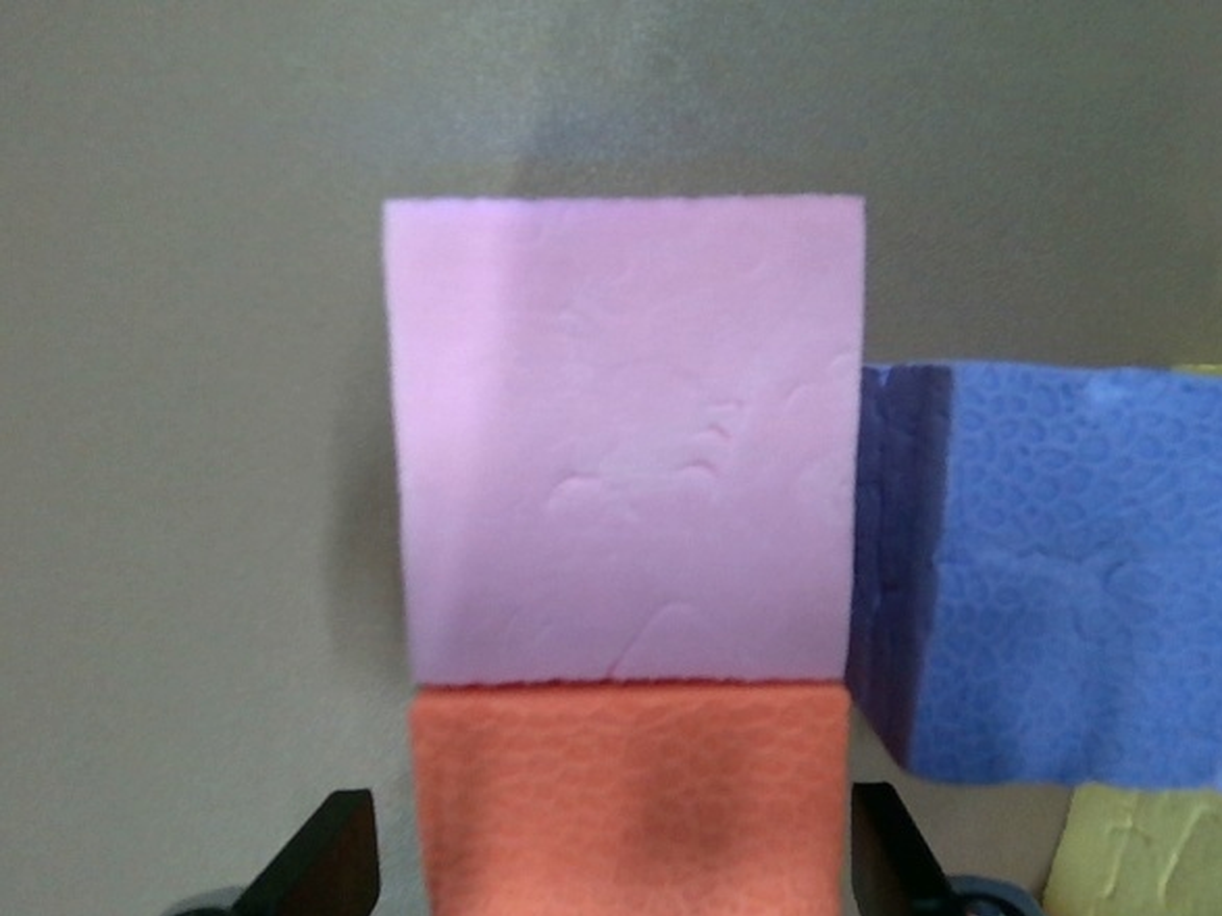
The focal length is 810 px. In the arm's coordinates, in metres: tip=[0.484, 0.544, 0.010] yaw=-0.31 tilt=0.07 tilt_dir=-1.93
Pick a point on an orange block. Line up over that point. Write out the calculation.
Orange block: pixel (635, 833)
Where the gripper would land: (618, 796)
Gap right in the picture ≈ 0.006 m
Gap up in the picture ≈ 0.025 m (measured parallel to the ground, though from here the point appears below the landing spot)
Picture right, in the arm's axes = (cos(yaw), sin(yaw)) = (cos(-0.31), sin(-0.31)) = (0.952, -0.305)
Picture up, in the arm's axes = (-sin(yaw), cos(yaw)) = (0.305, 0.952)
Move = gap right × picture right + gap up × picture up = 0.006 × (0.952, -0.305) + 0.025 × (0.305, 0.952) = (0.013, 0.022) m
Target = tip + move = (0.484, 0.544) + (0.013, 0.022) = (0.497, 0.566) m
Distance to move = √(0.013² + 0.022²) = 0.026 m
Lined up already (within 0.02 m)? 0.026 ≥ 0.02, so no
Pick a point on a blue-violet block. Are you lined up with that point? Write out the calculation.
Blue-violet block: pixel (1093, 573)
Where the gripper would land: (618, 796)
Gap right in the picture ≈ 0.066 m
Gap up in the picture ≈ 0.060 m
Picture right, in the arm's axes = (cos(yaw), sin(yaw)) = (cos(-0.31), sin(-0.31)) = (0.952, -0.305)
Picture up, in the arm's axes = (-sin(yaw), cos(yaw)) = (0.305, 0.952)
Move = gap right × picture right + gap up × picture up = 0.066 × (0.952, -0.305) + 0.060 × (0.305, 0.952) = (0.081, 0.037) m
Target = tip + move = (0.484, 0.544) + (0.081, 0.037) = (0.565, 0.581) m
Distance to move = √(0.081² + 0.037²) = 0.089 m
Lined up (within 0.02 m)? 0.089 ≥ 0.02, so no
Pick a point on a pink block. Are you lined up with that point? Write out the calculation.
Pink block: pixel (625, 438)
Where the gripper would land: (618, 796)
Gap right in the picture ≈ 0.005 m
Gap up in the picture ≈ 0.078 m
Picture right, in the arm's axes = (cos(yaw), sin(yaw)) = (cos(-0.31), sin(-0.31)) = (0.952, -0.305)
Picture up, in the arm's axes = (-sin(yaw), cos(yaw)) = (0.305, 0.952)
Move = gap right × picture right + gap up × picture up = 0.005 × (0.952, -0.305) + 0.078 × (0.305, 0.952) = (0.029, 0.073) m
Target = tip + move = (0.484, 0.544) + (0.029, 0.073) = (0.513, 0.617) m
Distance to move = √(0.029² + 0.073²) = 0.079 m
Lined up (within 0.02 m)? 0.079 ≥ 0.02, so no
